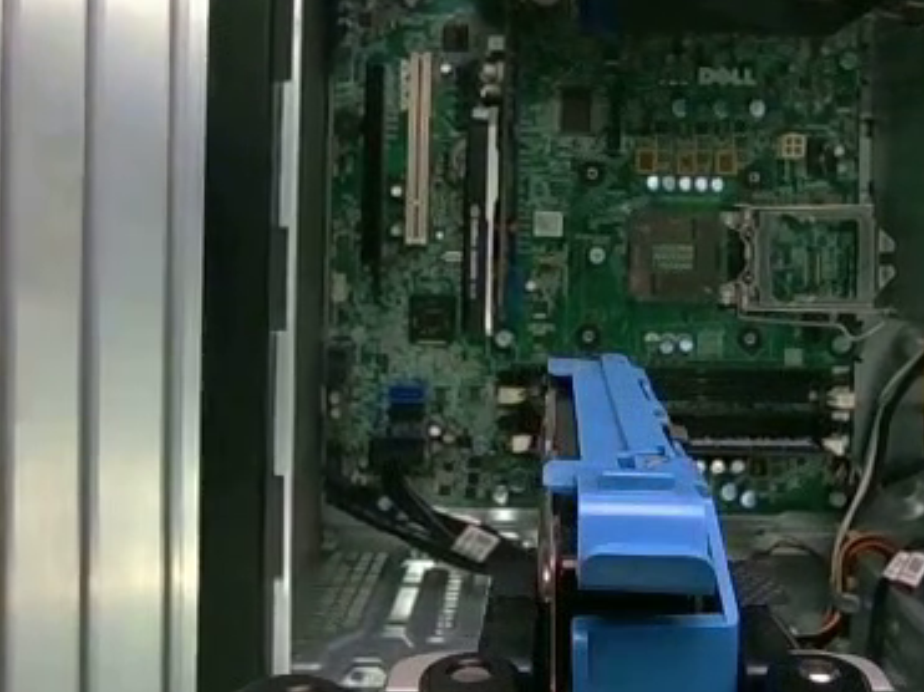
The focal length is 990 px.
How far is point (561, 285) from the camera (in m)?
0.456
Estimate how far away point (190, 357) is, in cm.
46.9
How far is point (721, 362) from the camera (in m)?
0.458
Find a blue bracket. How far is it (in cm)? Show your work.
Pixel: (653, 663)
Edge pixels: (578, 591), (732, 578)
Span in pixels = √((732 − 578)² + (591 − 578)²) = 155 px
True span ≈ 2.1 cm
Distance from the camera = focal length × true span ÷ span in pixels = 990 × 2.1 ÷ 155 = 13.4 cm
